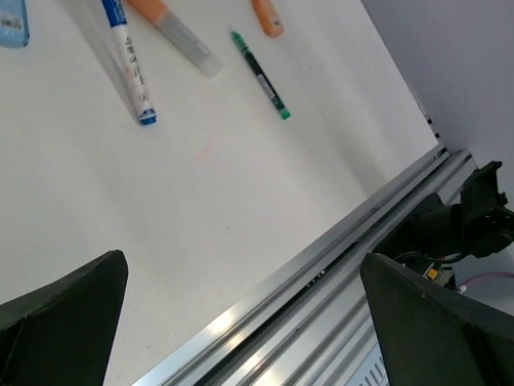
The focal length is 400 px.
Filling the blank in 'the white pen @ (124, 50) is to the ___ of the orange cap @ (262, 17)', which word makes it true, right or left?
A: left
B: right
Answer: A
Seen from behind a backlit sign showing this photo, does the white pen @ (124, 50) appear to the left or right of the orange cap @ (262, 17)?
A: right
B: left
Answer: A
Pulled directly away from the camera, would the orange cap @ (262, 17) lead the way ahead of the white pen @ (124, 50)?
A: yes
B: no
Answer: A
